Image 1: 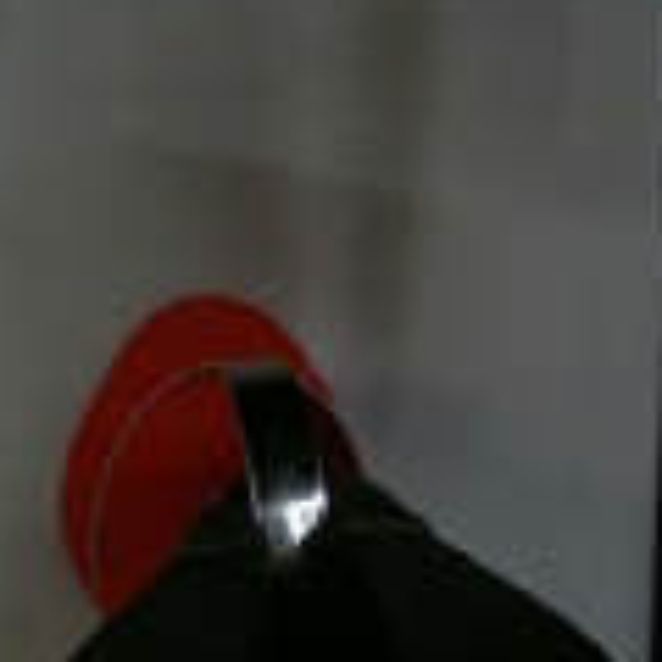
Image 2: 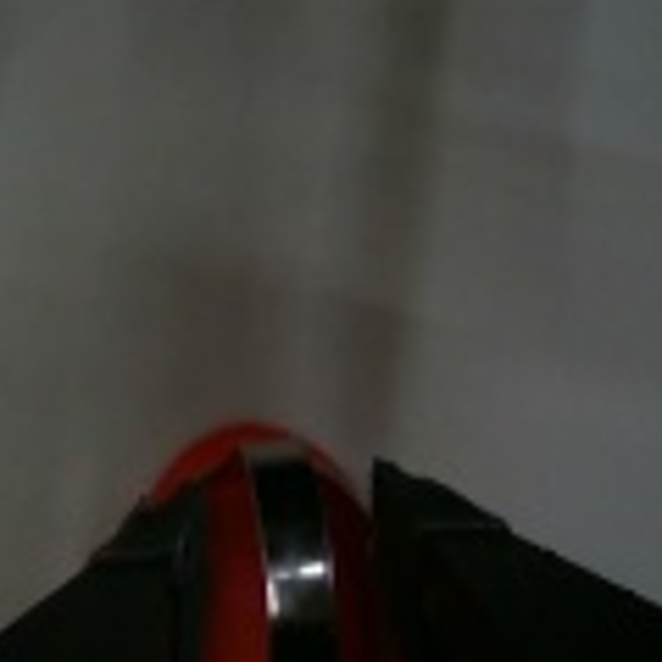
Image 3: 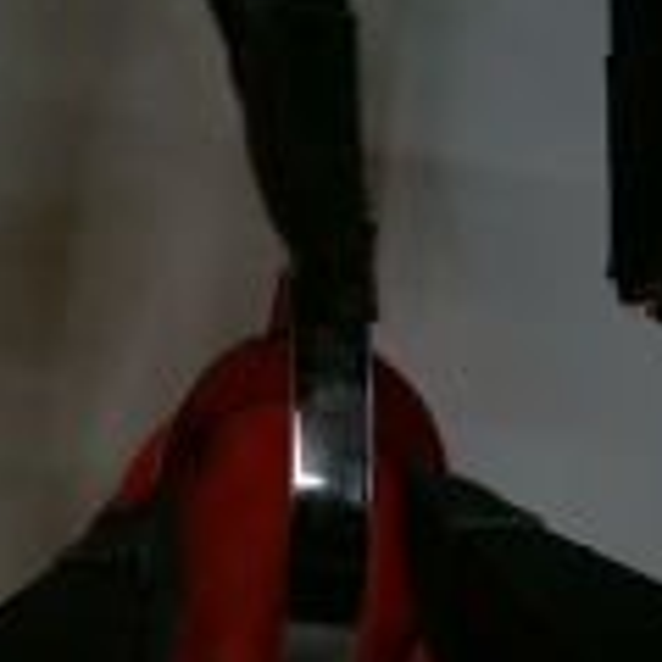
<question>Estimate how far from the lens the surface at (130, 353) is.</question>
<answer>around 20.4 cm</answer>
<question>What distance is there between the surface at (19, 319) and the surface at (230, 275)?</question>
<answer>around 5.1 cm</answer>
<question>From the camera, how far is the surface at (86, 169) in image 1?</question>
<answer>around 24.6 cm</answer>
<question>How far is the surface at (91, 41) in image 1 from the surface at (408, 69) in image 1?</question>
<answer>around 9.3 cm</answer>
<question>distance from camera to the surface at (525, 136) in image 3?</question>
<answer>around 23.7 cm</answer>
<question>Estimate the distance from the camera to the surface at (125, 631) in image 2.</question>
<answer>around 9.1 cm</answer>
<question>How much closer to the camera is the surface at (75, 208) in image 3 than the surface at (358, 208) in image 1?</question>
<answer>4.6 cm</answer>
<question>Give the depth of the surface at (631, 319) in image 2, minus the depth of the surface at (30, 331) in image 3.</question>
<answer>6.2 cm</answer>
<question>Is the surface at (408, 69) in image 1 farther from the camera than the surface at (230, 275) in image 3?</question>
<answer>yes</answer>
